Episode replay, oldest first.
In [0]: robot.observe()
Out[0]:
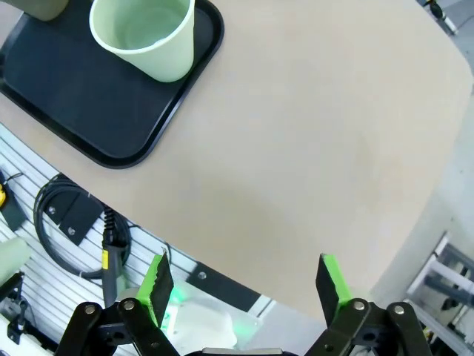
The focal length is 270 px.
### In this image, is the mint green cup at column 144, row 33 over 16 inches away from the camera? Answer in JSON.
{"estimate": false}

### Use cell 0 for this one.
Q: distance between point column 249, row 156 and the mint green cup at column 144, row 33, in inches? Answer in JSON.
{"estimate_in": 8.1}

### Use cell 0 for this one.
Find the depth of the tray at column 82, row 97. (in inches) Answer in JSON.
{"estimate_in": 12.7}

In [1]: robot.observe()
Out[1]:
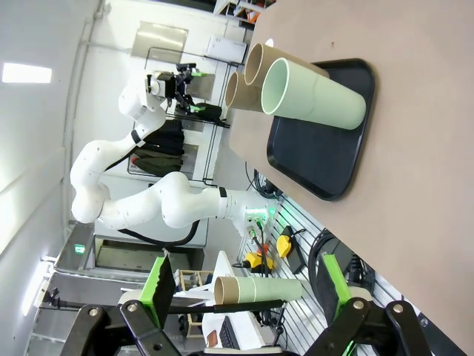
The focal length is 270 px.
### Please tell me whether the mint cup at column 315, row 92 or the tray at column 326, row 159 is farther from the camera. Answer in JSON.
{"estimate": "tray"}

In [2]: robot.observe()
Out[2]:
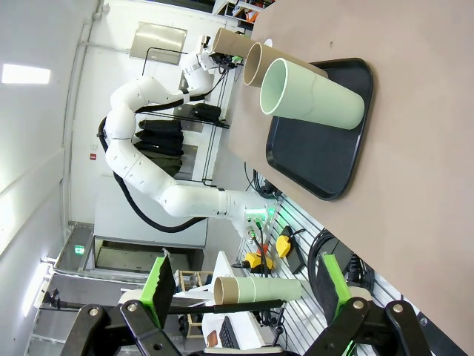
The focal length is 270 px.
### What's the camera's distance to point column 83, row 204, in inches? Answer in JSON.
{"estimate_in": 170.7}

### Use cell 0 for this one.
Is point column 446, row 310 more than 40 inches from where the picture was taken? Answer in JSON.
{"estimate": true}

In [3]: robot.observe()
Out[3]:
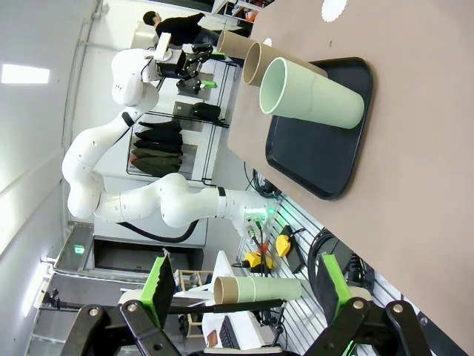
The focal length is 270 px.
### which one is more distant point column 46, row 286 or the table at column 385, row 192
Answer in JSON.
{"estimate": "point column 46, row 286"}

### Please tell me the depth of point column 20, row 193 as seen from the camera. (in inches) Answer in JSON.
{"estimate_in": 93.8}

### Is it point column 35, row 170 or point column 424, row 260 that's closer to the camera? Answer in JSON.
{"estimate": "point column 424, row 260"}

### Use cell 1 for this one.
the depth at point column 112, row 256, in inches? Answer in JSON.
{"estimate_in": 191.2}

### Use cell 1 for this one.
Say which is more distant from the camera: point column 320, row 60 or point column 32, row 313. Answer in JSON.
{"estimate": "point column 32, row 313"}

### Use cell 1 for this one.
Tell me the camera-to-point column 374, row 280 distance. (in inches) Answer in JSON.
{"estimate_in": 19.9}

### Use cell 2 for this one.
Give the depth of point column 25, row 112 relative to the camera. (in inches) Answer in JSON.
{"estimate_in": 91.2}

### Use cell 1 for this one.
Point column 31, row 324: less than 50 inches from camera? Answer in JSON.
{"estimate": false}

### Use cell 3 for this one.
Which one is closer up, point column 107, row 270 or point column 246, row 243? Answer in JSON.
{"estimate": "point column 246, row 243"}

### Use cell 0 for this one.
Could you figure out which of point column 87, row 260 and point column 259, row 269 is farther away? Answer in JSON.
{"estimate": "point column 87, row 260"}

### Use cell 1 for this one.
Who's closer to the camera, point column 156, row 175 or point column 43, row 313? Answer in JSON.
{"estimate": "point column 43, row 313"}

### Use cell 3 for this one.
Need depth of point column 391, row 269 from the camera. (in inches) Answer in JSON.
{"estimate_in": 12.6}

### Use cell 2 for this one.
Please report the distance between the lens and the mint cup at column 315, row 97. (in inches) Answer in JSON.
{"estimate_in": 14.4}

